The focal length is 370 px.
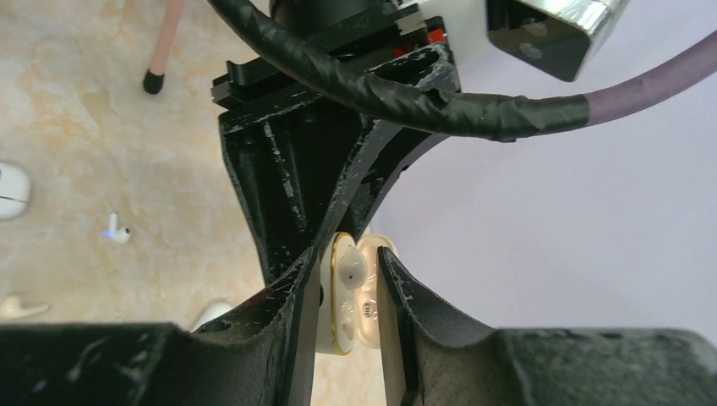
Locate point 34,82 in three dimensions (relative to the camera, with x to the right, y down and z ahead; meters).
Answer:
(-0.293, -0.111, 0.327)

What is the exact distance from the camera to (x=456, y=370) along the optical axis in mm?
48

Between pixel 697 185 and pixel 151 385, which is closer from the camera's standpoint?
pixel 151 385

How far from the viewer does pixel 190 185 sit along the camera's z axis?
43.0cm

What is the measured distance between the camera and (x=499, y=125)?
7.8 centimetres

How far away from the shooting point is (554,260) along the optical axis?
21.87 inches

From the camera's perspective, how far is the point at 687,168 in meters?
0.474

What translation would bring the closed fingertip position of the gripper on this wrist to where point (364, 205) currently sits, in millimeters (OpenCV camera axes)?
(7, -21, 32)

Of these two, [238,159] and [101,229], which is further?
[101,229]

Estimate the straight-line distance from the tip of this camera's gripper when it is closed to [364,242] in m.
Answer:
0.030

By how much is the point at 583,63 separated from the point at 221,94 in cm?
14.2

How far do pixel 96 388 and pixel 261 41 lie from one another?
0.263ft

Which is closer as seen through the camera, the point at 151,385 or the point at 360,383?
the point at 151,385

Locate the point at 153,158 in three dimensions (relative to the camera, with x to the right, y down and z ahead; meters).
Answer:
(-0.227, -0.052, 0.401)

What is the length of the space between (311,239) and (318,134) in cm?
4.4

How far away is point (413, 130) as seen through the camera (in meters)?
0.176

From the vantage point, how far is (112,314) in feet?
1.122

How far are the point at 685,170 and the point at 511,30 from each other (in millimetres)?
498

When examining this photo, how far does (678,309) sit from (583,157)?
234 millimetres

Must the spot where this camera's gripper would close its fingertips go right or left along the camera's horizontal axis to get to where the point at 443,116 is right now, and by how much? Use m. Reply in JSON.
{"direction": "right", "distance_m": 0.023}

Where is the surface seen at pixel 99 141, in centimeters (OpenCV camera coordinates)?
(-25.8, -6.4, 36.0)

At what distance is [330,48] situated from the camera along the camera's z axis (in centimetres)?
14.0

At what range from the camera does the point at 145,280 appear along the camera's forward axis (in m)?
0.371

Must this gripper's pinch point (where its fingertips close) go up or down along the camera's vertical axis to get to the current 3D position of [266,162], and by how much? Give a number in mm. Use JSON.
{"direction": "up", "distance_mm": 39}

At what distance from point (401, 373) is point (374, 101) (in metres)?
0.061

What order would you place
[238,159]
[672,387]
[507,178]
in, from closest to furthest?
[672,387], [238,159], [507,178]

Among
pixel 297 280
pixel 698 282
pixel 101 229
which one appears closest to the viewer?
pixel 297 280
